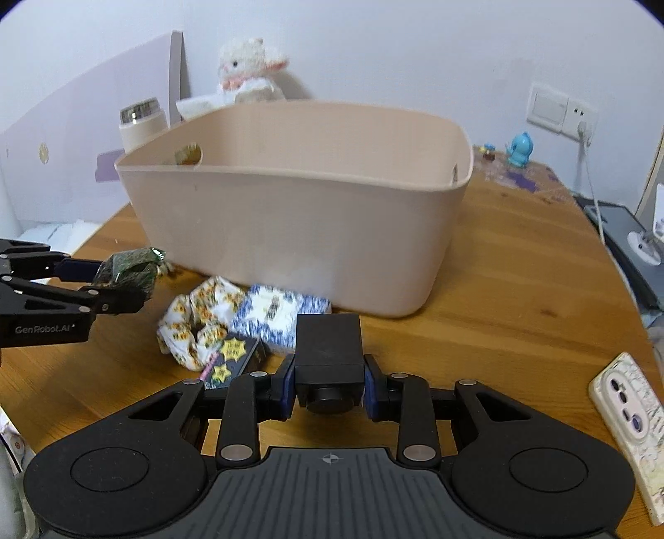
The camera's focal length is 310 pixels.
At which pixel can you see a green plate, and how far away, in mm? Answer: Not in frame.
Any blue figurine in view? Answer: Yes.
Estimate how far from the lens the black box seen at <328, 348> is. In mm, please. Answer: 129
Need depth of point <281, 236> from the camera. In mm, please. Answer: 194
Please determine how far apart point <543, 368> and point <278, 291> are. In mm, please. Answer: 221
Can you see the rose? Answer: No.
